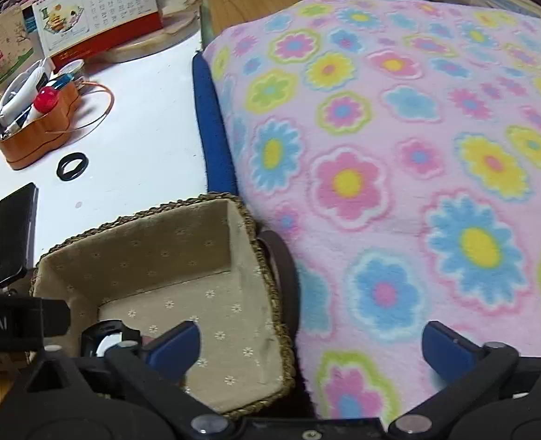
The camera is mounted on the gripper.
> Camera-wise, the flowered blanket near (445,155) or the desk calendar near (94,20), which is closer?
That's the flowered blanket.
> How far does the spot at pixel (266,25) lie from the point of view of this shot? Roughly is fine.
It's about 17 inches away.
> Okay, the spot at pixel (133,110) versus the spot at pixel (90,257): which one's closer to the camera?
The nearer one is the spot at pixel (90,257).
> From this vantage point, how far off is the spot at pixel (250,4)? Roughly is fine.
Roughly 61 inches.
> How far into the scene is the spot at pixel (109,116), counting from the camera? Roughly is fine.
That's 19 inches.
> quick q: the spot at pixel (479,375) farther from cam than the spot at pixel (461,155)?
no
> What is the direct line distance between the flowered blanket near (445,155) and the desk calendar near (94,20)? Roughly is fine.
approx 26 inches
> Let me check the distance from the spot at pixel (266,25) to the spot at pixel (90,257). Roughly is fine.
Roughly 15 inches in a straight line.
